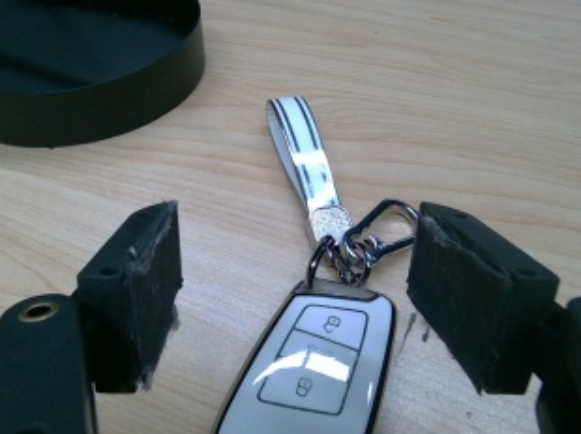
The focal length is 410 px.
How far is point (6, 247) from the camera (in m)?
0.162
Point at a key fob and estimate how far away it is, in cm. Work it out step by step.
Position in the image: (304, 397)
Edges: (251, 353), (381, 389)
Apparent size = √((381 - 251)² + (389 - 353)²) = 135 px
True size ≈ 3.8 cm
Distance from the camera = focal length · true size / apparent size = 410 · 3.8 / 135 = 11.5 cm
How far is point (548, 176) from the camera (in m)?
0.191
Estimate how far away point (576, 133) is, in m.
0.213
